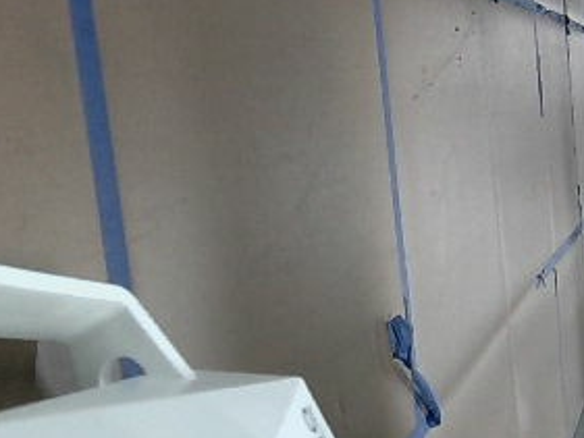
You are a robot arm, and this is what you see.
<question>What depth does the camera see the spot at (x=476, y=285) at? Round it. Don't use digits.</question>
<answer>sixty-one centimetres</answer>
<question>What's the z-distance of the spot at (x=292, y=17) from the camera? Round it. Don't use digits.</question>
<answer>thirty-five centimetres</answer>
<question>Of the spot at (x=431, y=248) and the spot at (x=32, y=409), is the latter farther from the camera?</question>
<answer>nope</answer>
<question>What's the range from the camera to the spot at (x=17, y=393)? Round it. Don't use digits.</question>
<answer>twenty centimetres</answer>
